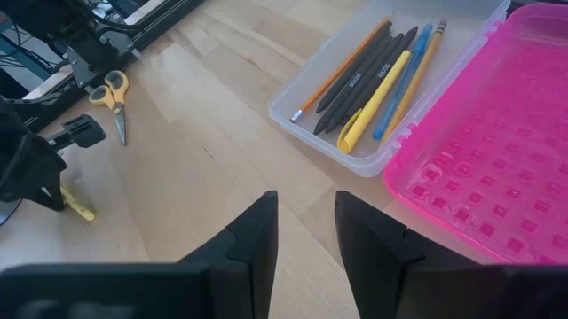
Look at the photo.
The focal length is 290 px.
Numbering them 1 and 2 from the right in this photo, which gets number 1, the black pens @ (359, 75) or the pink lid @ (479, 168)?
[A] the pink lid
[B] the black pens
A

After giving the photo a quarter turn to the right, is the gripper below or above the pink lid @ (479, 168)?
[A] below
[B] above
B

